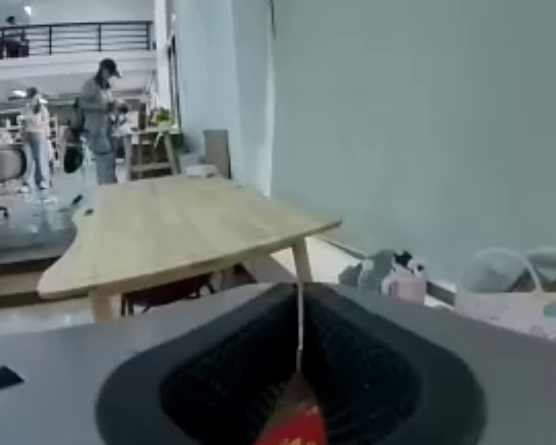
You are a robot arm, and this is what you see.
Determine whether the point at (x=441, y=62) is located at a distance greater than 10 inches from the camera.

Yes.

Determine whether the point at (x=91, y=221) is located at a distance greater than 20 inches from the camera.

Yes.

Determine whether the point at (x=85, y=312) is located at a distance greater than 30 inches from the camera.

Yes.

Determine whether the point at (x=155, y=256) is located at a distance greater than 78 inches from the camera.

No.

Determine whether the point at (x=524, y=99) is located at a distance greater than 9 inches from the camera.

Yes.

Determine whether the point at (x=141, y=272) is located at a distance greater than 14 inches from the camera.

Yes.

